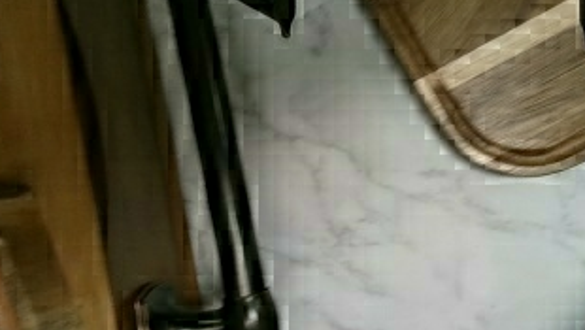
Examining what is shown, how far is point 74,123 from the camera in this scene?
10.13 inches

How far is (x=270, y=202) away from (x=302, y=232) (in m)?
0.03

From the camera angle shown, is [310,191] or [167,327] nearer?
[167,327]

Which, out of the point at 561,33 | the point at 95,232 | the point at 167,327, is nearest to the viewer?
the point at 95,232

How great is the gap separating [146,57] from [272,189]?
113 millimetres

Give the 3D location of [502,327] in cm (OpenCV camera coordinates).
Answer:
(12.9, 10.0, 35.6)

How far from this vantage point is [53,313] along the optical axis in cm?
23.8

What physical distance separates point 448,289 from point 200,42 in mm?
210

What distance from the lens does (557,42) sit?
0.34m

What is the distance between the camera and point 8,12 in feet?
0.85

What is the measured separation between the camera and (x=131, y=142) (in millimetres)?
315

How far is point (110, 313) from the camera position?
0.839ft

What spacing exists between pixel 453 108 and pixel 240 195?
141 mm

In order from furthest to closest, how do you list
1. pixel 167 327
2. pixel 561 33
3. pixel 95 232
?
1. pixel 561 33
2. pixel 167 327
3. pixel 95 232

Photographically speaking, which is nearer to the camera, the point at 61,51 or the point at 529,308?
the point at 61,51

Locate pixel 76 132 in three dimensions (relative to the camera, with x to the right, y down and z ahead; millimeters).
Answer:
(-93, -14, 257)

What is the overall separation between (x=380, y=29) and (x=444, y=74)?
0.167 ft

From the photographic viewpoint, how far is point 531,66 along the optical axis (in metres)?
0.34

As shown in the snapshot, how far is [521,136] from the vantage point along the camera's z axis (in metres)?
0.34

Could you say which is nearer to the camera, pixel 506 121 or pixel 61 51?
pixel 61 51

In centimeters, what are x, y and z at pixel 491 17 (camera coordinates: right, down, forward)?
(11.9, -8.8, 34.3)

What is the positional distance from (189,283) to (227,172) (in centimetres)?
10.2

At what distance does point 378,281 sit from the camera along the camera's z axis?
365 mm
